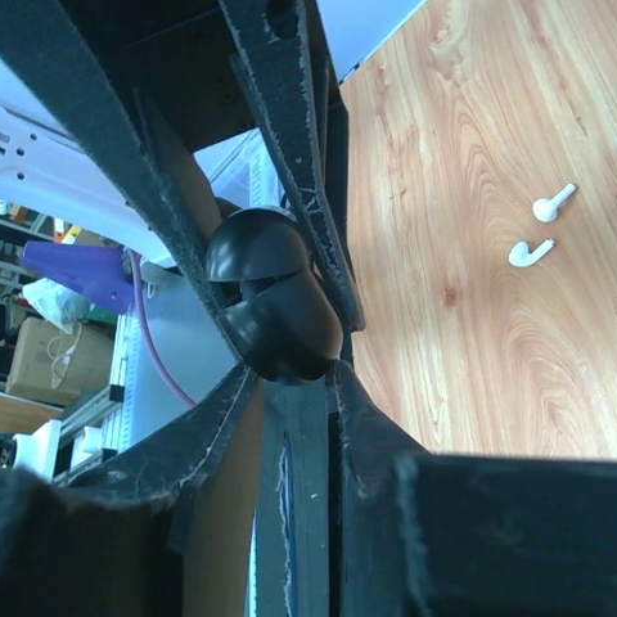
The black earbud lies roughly 3.2 centimeters from the fingertips.
